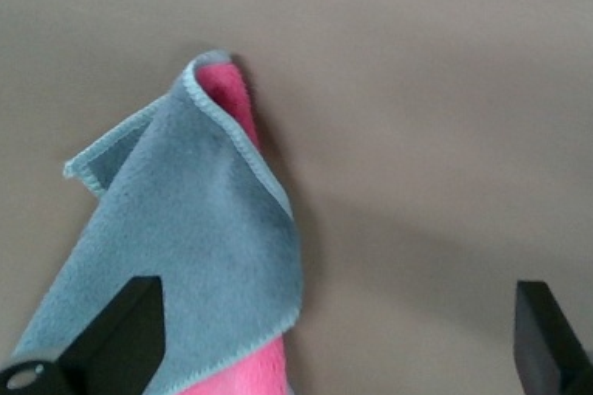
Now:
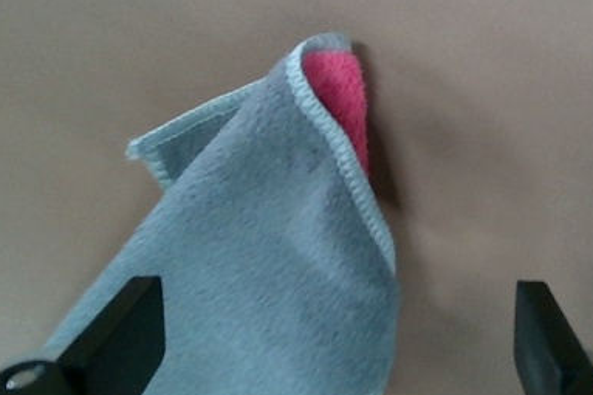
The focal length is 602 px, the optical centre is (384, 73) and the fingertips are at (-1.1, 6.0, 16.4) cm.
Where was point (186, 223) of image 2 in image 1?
[124, 218]
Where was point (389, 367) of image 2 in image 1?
[300, 287]
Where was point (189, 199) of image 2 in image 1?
[123, 197]
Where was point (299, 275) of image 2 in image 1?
[221, 236]
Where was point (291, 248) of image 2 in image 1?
[211, 216]
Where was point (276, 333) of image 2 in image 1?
[211, 286]
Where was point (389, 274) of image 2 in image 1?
[287, 218]
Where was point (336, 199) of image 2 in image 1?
[238, 169]
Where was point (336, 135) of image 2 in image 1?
[230, 123]
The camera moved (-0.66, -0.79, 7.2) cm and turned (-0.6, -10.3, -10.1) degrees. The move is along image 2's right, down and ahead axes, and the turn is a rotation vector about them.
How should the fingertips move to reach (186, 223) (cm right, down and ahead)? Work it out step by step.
Same point in image 1: (124, 218)
Lens distortion: small
Corrected for the turn = (124, 218) rotated by (0.6, 10.3, 10.1) degrees = (225, 167)
Disparity in y = 167 - 223 = -56 px
Pixels from centre = 167 - 73 = 94 px
Depth = (focal length × move down - pixels from centre × move ahead) / disparity = (602 × (-0.79) - 94 × 7.2) / (-56) = (-475.58 - 676.8) / (-56) = -1152.38 / (-56) = 20.6 cm
Right of the camera = (x - centre x) × depth / focal length = (186 - 384) × 20.6 / 602 = -6.8 cm
Down from the camera = (y - centre y) × depth / focal length = (223 - 73) × 20.6 / 602 = 5.1 cm
From the fingertips = (right, down, depth) - fingertips = (-6.8, 5.1, 20.6) - (-1.1, 6.0, 16.4) = (-5.7, -0.9, 4.2) cm
Between the fingers? no
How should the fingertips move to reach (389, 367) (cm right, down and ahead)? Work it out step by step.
Same point in image 1: (300, 287)
Lens distortion: small
Corrected for the turn = (300, 287) rotated by (0.6, 10.3, 10.1) degrees = (373, 269)
Disparity in y = 269 - 367 = -98 px
Pixels from centre = 269 - 73 = 196 px
Depth = (focal length × move down - pixels from centre × move ahead) / disparity = (602 × (-0.79) - 196 × 7.2) / (-98) = (-475.58 - 1411.2) / (-98) = -1886.78 / (-98) = 19.3 cm
Right of the camera = (x - centre x) × depth / focal length = (389 - 384) × 19.3 / 602 = 0.2 cm
Down from the camera = (y - centre y) × depth / focal length = (367 - 73) × 19.3 / 602 = 9.4 cm
From the fingertips = (right, down, depth) - fingertips = (0.2, 9.4, 19.3) - (-1.1, 6.0, 16.4) = (1.3, 3.4, 2.9) cm
Between the fingers? no
